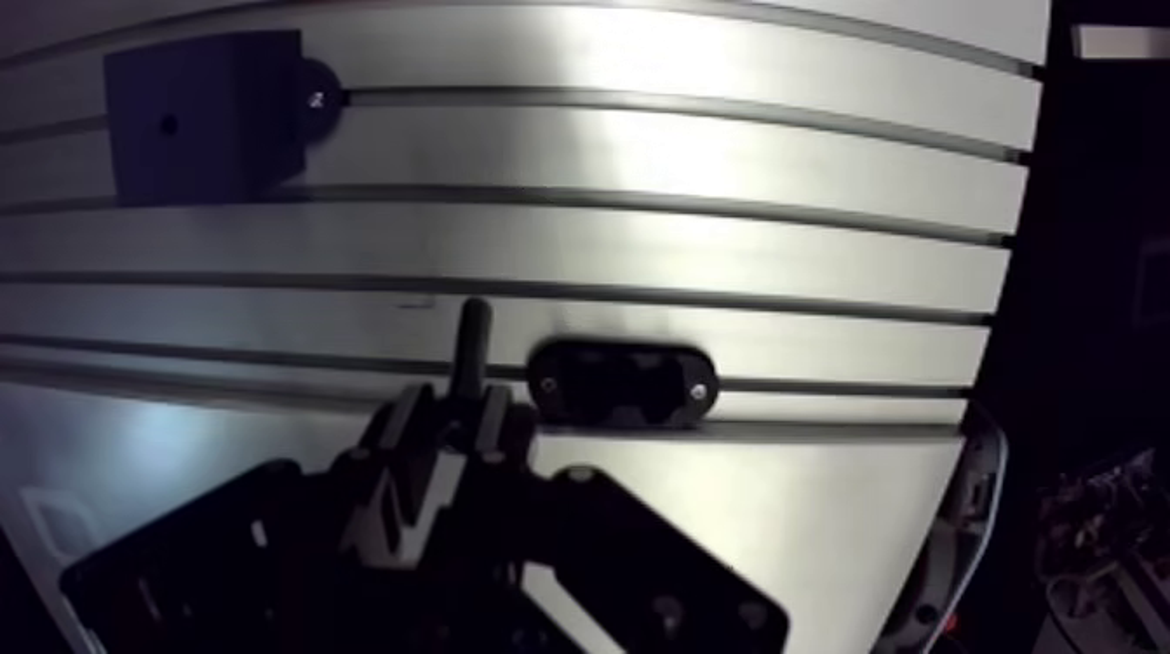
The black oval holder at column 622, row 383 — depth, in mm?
Roughly 347 millimeters.

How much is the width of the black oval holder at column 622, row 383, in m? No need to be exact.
It's about 0.05 meters across.

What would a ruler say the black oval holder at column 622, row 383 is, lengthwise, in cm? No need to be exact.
I'd say 10 centimeters.

